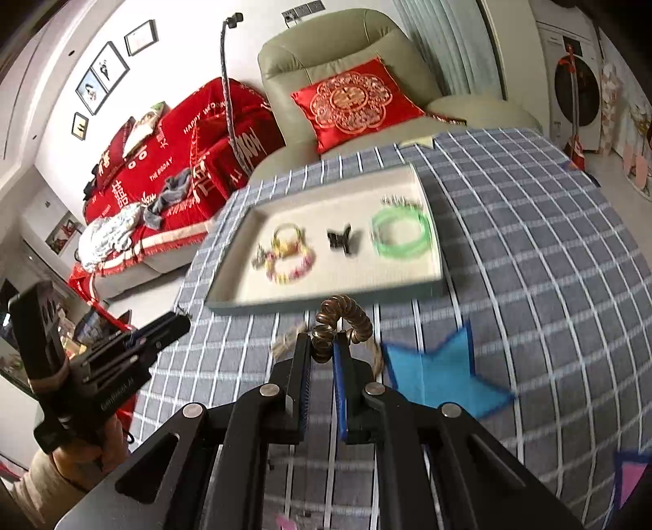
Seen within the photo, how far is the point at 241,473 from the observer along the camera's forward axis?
0.135 ft

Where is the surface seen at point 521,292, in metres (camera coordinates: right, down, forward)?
(0.196, 0.013, 0.185)

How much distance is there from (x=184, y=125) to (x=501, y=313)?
6.049 feet

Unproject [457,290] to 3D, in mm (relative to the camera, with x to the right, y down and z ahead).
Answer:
(136, 12, 220)

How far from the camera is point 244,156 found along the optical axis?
102.8 cm

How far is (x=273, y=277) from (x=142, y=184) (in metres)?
1.987

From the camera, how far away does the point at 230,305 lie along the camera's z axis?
29.5cm

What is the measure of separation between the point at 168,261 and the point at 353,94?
1.353m

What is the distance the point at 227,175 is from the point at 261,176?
250mm

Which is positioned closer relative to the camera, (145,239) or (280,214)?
(280,214)

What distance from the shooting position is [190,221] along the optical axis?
1.089 metres

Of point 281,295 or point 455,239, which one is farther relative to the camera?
point 281,295

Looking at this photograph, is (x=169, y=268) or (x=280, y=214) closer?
(x=280, y=214)

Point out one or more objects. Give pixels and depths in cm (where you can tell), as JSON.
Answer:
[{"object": "brown spiral hair tie", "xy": [342, 320]}, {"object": "tray", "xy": [322, 277], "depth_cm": 29.8}]

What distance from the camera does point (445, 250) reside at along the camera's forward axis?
25.2 centimetres

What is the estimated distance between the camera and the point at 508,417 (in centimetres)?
13.2

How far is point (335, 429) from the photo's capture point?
0.189 meters

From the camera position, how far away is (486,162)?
1.011ft
